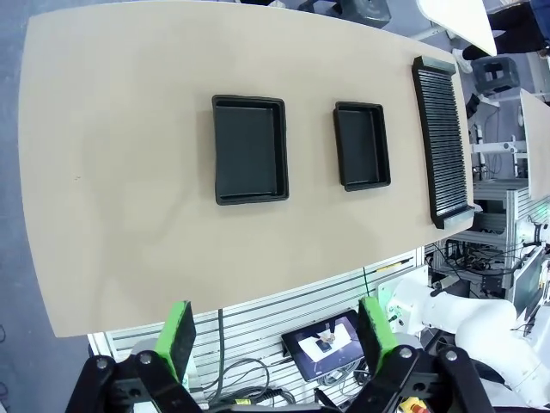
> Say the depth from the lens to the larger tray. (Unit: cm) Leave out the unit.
56.3
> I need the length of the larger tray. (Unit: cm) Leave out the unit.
19.1
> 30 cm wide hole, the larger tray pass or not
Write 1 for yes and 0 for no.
1
